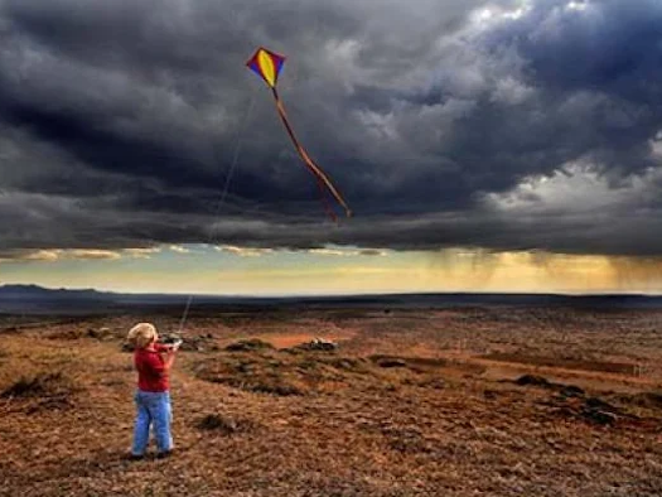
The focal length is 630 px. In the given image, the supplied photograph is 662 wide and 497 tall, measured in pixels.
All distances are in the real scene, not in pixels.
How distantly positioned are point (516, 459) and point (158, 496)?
5.94 m

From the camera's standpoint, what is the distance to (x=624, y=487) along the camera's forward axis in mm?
9696

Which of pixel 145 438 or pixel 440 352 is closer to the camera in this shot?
pixel 145 438

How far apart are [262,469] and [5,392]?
8.46m

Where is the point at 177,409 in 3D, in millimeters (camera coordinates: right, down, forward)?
(-3402, 3555, 13771)

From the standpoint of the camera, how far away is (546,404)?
16.0 meters

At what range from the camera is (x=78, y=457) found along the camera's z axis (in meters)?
10.4

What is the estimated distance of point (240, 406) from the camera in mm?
14058

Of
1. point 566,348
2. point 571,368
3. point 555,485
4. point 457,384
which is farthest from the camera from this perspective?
point 566,348

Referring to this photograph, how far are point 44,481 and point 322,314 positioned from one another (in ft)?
209

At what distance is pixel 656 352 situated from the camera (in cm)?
3281

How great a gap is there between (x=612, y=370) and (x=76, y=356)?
20655 mm

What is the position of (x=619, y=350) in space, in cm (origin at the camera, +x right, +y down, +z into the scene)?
(1535, 541, 3381)

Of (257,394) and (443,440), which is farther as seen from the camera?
(257,394)

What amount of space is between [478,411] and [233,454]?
6380 millimetres

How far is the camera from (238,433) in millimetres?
11839

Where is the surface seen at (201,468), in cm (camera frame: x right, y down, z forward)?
(-204, 345, 978)

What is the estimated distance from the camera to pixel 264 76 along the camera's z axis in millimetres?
13435

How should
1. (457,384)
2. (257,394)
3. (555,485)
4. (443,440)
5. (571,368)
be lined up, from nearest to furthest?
(555,485), (443,440), (257,394), (457,384), (571,368)

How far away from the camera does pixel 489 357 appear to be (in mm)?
28645

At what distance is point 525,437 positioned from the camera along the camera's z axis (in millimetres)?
12287

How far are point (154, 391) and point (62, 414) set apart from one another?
4.37 metres

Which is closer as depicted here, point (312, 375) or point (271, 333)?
point (312, 375)
